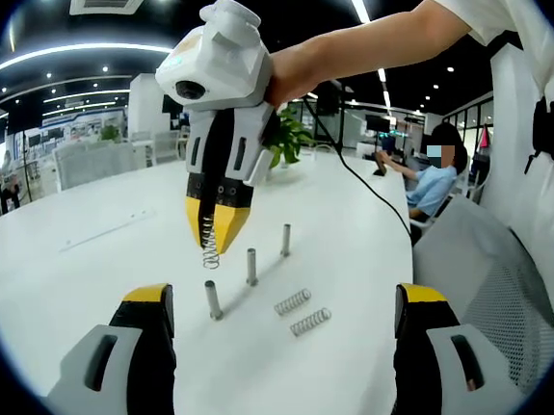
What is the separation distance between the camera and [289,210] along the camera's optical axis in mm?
548

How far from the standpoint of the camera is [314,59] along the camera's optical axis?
153mm

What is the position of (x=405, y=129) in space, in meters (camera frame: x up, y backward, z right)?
(2.130, -4.531, 3.547)

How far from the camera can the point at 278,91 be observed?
158 millimetres

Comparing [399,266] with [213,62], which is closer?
[213,62]

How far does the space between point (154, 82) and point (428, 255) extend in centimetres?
629.4

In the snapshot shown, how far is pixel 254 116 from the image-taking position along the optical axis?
0.478 ft

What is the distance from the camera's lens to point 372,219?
0.522 metres

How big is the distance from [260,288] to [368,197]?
0.568 metres

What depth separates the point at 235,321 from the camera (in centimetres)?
21.7

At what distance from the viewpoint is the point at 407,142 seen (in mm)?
4169

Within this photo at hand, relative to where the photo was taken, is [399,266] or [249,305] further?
[399,266]

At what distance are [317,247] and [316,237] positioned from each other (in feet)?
0.126

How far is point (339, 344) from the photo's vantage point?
18.9 centimetres

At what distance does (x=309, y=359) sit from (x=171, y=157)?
10.653 ft

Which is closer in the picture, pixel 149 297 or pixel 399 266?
pixel 149 297

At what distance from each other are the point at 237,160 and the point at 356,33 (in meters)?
0.179

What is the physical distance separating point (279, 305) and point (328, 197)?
0.475m

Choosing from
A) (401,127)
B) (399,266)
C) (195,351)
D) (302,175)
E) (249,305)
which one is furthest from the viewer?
(401,127)

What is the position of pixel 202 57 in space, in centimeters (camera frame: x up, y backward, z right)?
(8.7, -8.9, -4.4)

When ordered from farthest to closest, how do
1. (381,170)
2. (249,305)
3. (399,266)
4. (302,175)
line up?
(381,170), (302,175), (399,266), (249,305)

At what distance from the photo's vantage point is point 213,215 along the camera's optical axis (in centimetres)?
18.2

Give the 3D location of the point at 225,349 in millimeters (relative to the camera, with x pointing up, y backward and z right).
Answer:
(-155, -178, -56)
